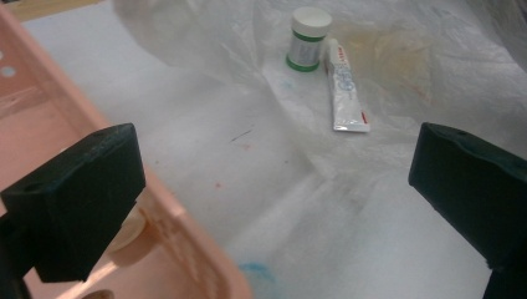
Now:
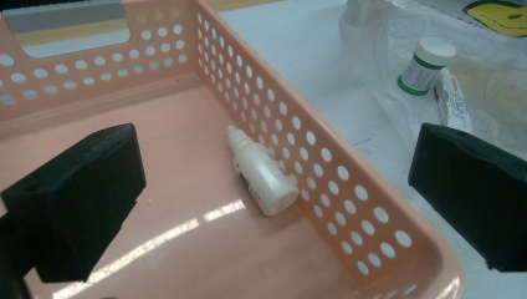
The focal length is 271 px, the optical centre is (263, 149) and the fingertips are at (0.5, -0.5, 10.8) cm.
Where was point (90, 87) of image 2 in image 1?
out of view
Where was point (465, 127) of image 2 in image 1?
[350, 100]
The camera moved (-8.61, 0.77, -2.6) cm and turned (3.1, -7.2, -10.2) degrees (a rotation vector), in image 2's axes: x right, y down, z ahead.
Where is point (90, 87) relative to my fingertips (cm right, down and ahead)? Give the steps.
In image 1: out of view, so can't triangulate
Depth ≈ 24.9 cm
Right of the camera ≈ -16.2 cm
Down from the camera ≈ -5.8 cm
From the fingertips = (right, down, depth) - fingertips = (-16.2, -5.8, 24.9) - (0.5, -0.5, 10.8) = (-16.7, -5.3, 14.1) cm
Between the fingers? no
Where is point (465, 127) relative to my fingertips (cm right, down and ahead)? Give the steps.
In image 1: (350, 100)
Lens distortion: small
Without the rotation = (350, 100) rotated by (-3.1, 7.2, 10.2) degrees = (395, 133)
Parallax in x = 395 - 465 = -70 px
Pixels from centre = 395 - 263 = 132 px
Depth = (focal length * move right - pixels from centre * move ahead) / parallax = (271 * (-8.61) - 132 * (-2.6)) / (-70) = (-2333.31 - (-343.2)) / (-70) = -1990.11 / (-70) = 28.4 cm
Right of the camera ≈ 21.4 cm
Down from the camera ≈ -2.4 cm
From the fingertips = (right, down, depth) - fingertips = (21.4, -2.4, 28.4) - (0.5, -0.5, 10.8) = (20.9, -1.9, 17.6) cm
Between the fingers? no
